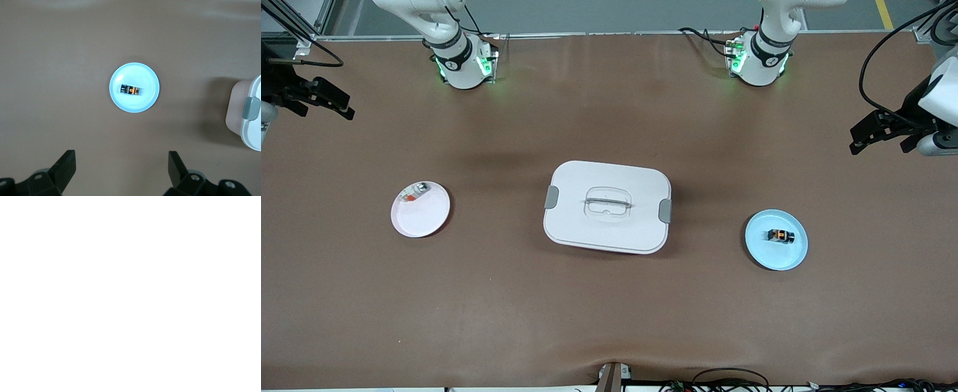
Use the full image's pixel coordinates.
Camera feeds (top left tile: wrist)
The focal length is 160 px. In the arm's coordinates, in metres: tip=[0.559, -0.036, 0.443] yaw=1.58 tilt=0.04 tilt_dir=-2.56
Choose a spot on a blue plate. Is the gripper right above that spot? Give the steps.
Blue plate: at (136, 106)
Going straight down, the gripper lands at: (132, 110)
Offset right in the picture: about 0.018 m
Offset up in the picture: about 0.014 m
Picture right, in the arm's axes = (cos(yaw), sin(yaw)) = (cos(1.58), sin(1.58)) = (-0.009, 1.000)
Picture up, in the arm's axes = (-sin(yaw), cos(yaw)) = (-1.000, -0.009)
Move = offset right * picture right + offset up * picture up = 0.018 * (-0.009, 1.000) + 0.014 * (-1.000, -0.009) = (-0.014, 0.018) m
New position = tip + move = (0.559, -0.036) + (-0.014, 0.018) = (0.545, -0.018) m
Length of the move = sqrt((-0.014)^2 + 0.018^2) = 0.023 m
Lined up (within 0.02 m)? 0.023 >= 0.02, so no
